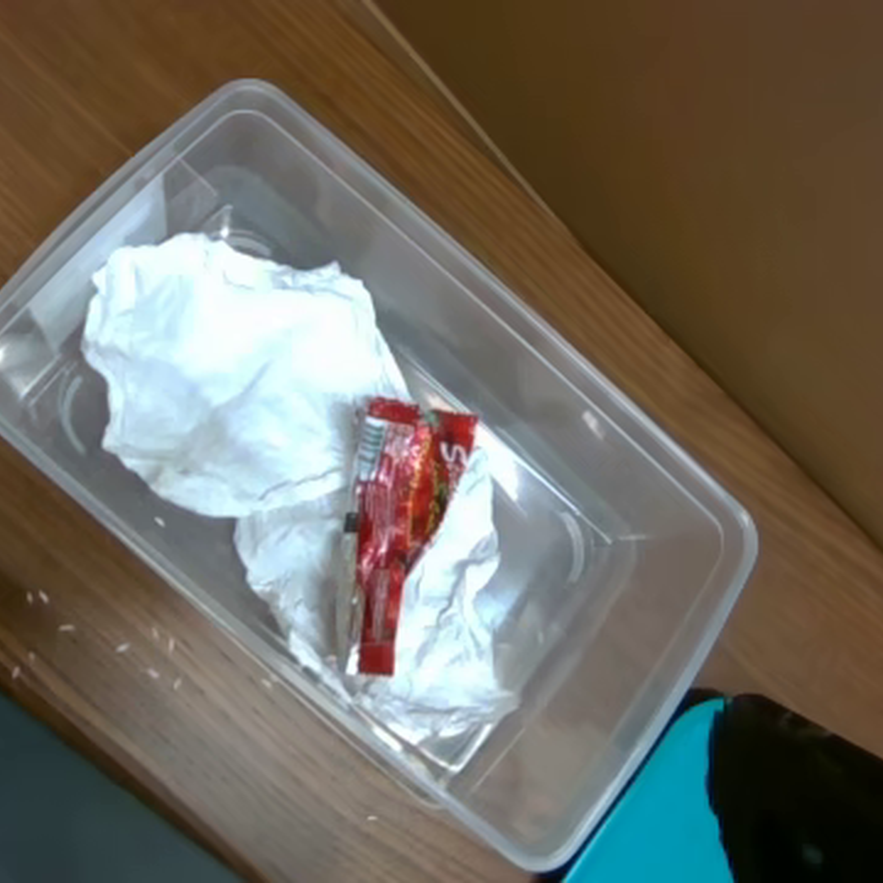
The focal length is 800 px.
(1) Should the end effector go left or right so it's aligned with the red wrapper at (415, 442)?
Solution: Right.
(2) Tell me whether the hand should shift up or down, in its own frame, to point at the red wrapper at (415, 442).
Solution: Down.
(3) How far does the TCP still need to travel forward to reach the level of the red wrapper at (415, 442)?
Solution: About 29.0 cm.
